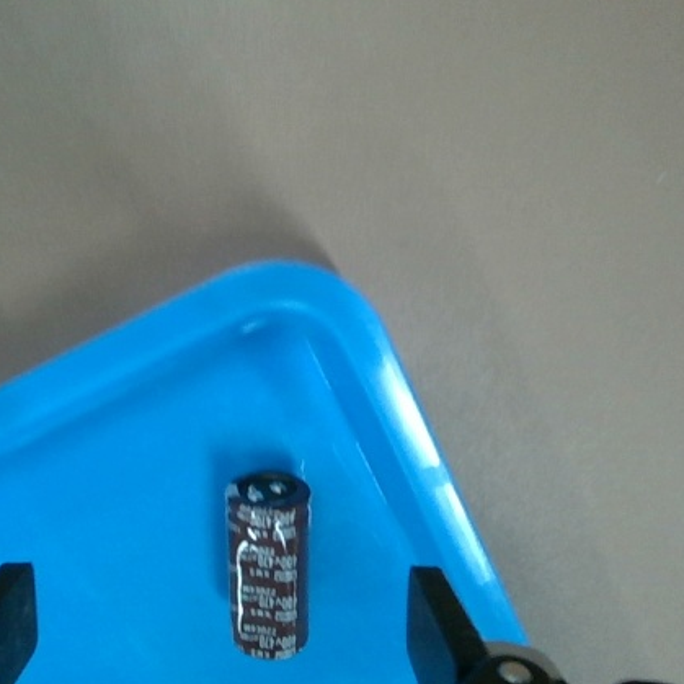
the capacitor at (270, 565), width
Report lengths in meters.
Probably around 0.026 m.

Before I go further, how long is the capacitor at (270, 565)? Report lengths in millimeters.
It comes to about 65 mm.

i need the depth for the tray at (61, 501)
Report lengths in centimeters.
It's 23.8 cm away.

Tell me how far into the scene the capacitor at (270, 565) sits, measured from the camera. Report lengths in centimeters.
Estimated at 21.4 cm.

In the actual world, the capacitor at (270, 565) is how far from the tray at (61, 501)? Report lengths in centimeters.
Close to 8.4 cm.

